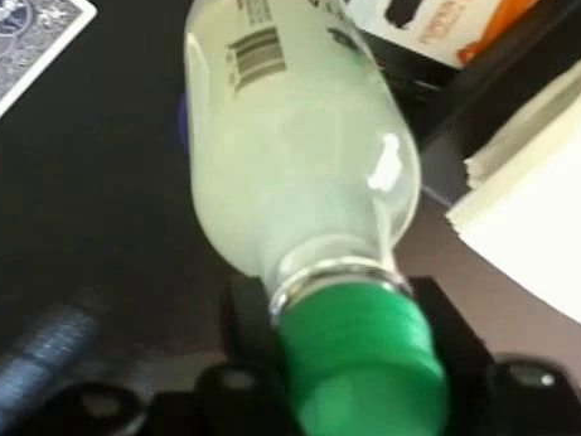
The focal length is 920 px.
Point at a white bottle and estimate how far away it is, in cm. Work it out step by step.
Pixel: (306, 169)
Endpoints: (226, 258), (417, 164)
Span in pixels = √((417 - 226)² + (258 - 164)²) = 213 px
Actual span ≈ 4.6 cm
Distance = focal length × actual span / span in pixels = 920 × 4.6 / 213 = 19.9 cm
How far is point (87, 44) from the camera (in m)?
0.430
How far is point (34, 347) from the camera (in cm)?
55.5
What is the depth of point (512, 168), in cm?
37.9
